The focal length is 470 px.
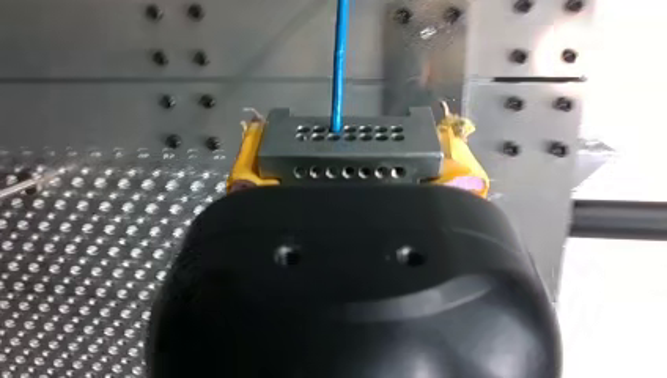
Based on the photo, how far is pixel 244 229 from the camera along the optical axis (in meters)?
0.084

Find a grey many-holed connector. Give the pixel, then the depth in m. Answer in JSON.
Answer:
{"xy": [351, 148], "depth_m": 0.124}

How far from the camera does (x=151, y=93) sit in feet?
1.140

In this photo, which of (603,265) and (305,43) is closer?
(305,43)

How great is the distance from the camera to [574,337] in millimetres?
401

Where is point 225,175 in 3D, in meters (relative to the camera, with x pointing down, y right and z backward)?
(-0.014, -0.082, -0.360)

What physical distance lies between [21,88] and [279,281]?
380 mm

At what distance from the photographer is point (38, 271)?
1.365 feet

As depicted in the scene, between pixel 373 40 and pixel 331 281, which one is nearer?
pixel 331 281

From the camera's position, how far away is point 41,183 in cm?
38.6

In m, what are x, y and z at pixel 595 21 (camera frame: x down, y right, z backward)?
(-0.106, 0.162, -0.291)

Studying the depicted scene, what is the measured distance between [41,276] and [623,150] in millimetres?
485

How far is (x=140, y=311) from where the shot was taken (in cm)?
41.4

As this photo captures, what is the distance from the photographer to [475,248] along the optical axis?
0.262ft

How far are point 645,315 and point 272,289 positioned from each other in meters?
0.419

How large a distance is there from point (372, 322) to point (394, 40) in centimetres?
27.2

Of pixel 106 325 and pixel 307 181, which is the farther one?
pixel 106 325

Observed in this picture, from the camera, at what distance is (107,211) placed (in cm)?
38.5
